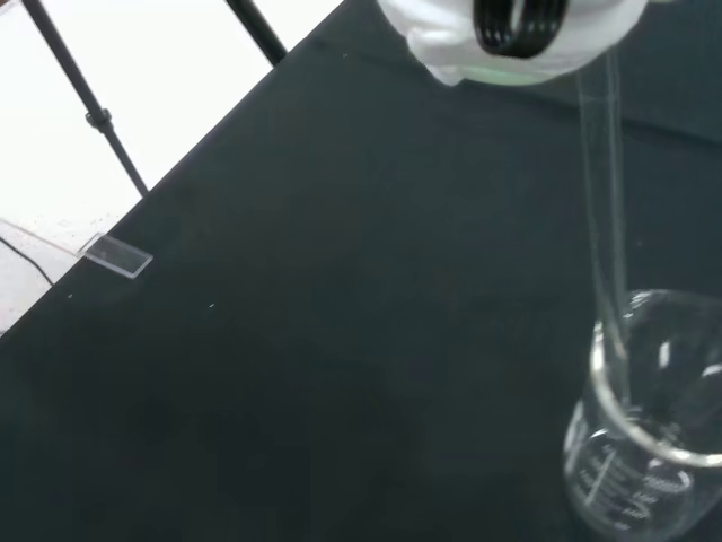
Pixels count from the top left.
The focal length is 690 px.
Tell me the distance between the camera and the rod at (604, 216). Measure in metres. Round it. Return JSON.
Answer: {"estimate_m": 0.42}
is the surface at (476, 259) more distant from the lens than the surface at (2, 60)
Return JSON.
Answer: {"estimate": false}
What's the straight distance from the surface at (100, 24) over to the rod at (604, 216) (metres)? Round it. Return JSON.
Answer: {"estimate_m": 1.96}
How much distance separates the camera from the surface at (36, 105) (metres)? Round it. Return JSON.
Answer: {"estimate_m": 1.85}
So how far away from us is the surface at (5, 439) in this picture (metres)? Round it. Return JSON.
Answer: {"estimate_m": 0.36}
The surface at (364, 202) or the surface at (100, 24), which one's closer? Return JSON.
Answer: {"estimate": "surface at (364, 202)"}
